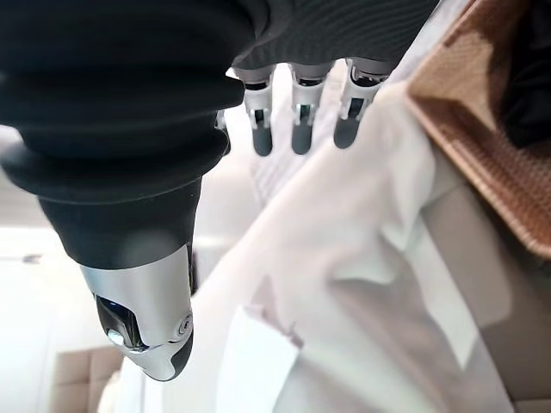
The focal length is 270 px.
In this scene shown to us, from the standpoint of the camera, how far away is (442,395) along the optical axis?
27.0 cm

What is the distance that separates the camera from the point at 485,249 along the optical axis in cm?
30.5

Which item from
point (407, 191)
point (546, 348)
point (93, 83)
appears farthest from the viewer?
point (407, 191)

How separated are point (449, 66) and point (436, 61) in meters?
0.03

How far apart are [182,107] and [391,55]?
0.339 feet

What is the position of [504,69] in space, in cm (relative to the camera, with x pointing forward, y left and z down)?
(37.5, -33.8, -21.0)

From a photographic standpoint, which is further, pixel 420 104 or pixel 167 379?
pixel 420 104

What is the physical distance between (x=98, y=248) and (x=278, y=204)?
0.36 metres

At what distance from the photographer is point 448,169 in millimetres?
360

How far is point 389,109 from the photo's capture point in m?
0.41

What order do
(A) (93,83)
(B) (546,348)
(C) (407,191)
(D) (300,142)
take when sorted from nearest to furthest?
1. (A) (93,83)
2. (D) (300,142)
3. (B) (546,348)
4. (C) (407,191)

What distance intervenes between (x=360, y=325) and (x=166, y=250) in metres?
0.28

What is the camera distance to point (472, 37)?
0.34 metres

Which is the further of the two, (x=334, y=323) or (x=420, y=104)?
(x=420, y=104)

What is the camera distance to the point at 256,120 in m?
0.15

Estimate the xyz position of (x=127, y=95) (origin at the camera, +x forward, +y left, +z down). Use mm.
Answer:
(45, 23, -21)

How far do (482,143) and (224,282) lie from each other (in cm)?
43.3

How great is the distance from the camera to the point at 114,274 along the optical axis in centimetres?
6.1

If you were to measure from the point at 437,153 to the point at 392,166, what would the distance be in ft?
0.21

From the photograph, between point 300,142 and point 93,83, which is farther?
point 300,142

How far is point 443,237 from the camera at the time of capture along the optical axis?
0.34 metres

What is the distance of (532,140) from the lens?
33.2cm

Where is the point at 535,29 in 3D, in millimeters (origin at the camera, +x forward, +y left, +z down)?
(301, -313, -218)
